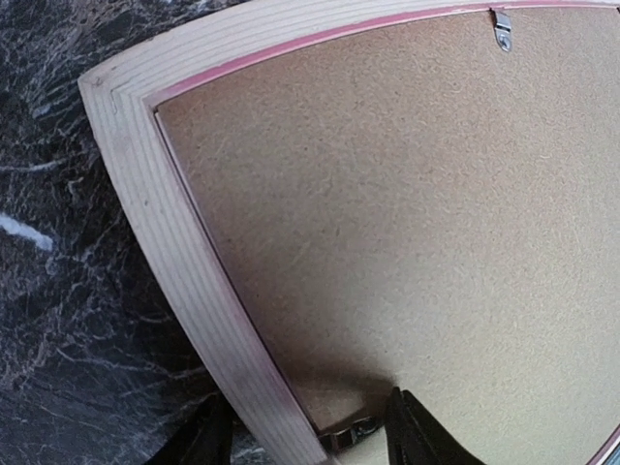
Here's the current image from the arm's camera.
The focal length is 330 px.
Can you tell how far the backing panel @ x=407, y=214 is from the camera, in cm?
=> 9.3 centimetres
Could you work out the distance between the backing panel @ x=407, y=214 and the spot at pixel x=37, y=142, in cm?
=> 11.5 centimetres
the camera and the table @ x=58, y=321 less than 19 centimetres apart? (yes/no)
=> yes
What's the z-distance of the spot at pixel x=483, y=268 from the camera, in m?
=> 0.100 metres
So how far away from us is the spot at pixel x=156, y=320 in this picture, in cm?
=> 8.9 centimetres
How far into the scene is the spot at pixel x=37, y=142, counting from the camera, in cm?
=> 7.6 centimetres
